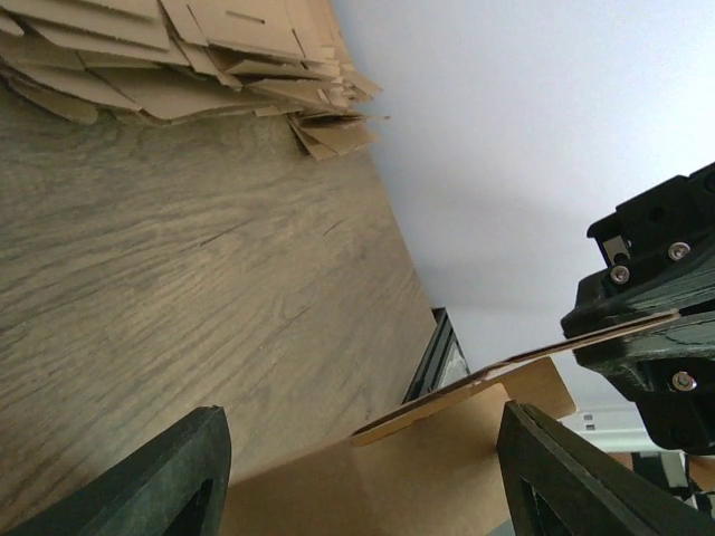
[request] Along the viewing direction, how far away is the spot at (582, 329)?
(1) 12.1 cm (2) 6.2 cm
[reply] (1)
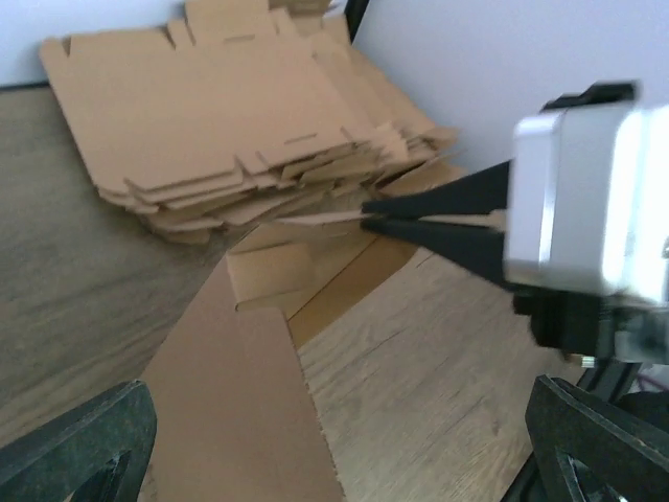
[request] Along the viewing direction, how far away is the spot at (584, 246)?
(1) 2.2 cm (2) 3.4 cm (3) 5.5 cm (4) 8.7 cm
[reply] (4)
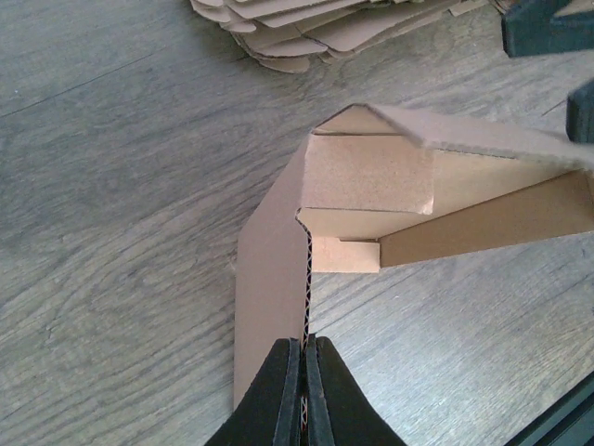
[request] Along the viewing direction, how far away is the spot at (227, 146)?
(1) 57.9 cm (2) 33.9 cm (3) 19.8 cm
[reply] (2)
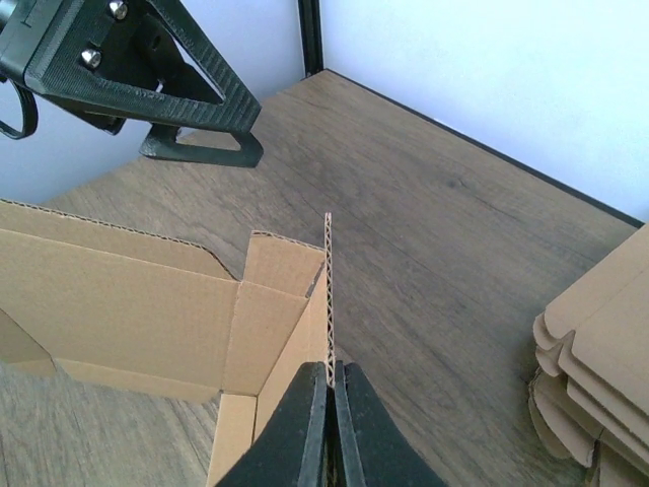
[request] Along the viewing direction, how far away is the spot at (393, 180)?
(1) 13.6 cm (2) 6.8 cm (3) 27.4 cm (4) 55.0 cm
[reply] (4)
